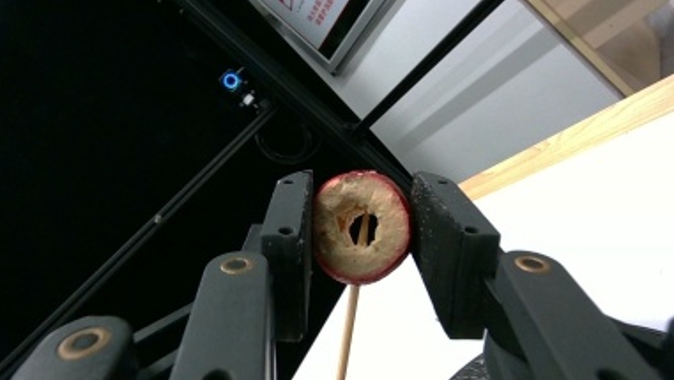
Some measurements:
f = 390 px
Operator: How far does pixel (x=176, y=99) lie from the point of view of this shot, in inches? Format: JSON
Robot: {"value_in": 53.9}
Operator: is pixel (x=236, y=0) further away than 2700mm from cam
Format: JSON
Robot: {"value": false}
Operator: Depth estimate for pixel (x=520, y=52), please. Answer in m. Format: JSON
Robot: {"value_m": 1.299}
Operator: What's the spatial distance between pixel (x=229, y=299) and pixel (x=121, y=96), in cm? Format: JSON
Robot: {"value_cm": 145.1}
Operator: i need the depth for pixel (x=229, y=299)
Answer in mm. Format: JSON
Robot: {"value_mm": 61}
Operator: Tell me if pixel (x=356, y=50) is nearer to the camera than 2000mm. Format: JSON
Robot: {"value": true}
